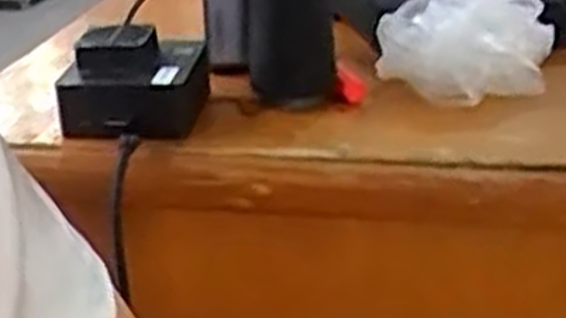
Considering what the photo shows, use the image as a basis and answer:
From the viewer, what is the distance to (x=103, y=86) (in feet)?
1.92

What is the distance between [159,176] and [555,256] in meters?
0.20

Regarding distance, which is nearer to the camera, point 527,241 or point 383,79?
point 527,241

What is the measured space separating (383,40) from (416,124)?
6.3 centimetres

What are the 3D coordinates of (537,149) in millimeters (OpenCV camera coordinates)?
(127, -5, 539)

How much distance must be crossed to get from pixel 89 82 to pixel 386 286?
0.647 feet

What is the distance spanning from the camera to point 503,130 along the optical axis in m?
0.56

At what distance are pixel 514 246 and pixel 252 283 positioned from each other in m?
0.14

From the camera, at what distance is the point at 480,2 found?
2.020 feet

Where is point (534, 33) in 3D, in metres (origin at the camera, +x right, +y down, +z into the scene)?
(0.146, -0.073, 0.626)

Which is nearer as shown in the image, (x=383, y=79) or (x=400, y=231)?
(x=400, y=231)

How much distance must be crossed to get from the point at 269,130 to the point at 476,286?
0.14m

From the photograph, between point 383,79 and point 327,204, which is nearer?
point 327,204

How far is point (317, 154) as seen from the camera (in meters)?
0.55

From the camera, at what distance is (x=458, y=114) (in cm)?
58.8

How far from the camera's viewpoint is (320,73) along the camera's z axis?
2.019ft

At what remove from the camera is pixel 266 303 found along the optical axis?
57.4 cm

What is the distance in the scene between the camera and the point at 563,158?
0.54 metres

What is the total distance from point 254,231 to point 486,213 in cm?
11.8

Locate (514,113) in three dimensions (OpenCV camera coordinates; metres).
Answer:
(0.124, -0.025, 0.576)

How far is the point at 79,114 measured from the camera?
576 mm
